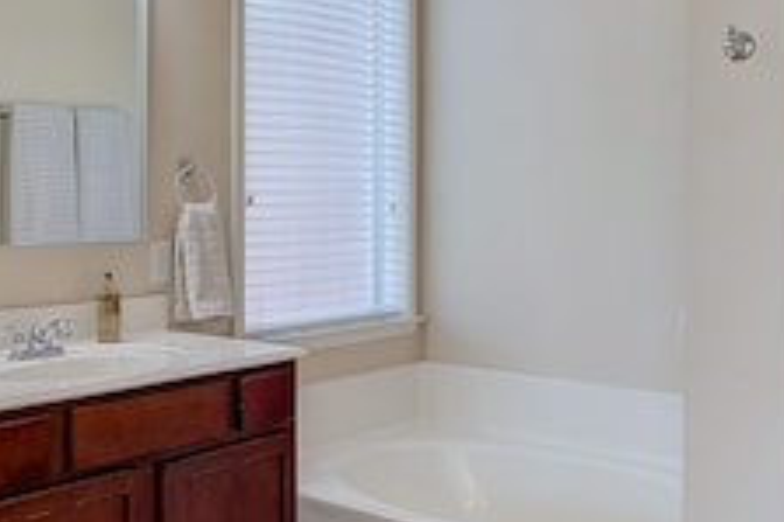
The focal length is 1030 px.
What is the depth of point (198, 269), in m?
2.961
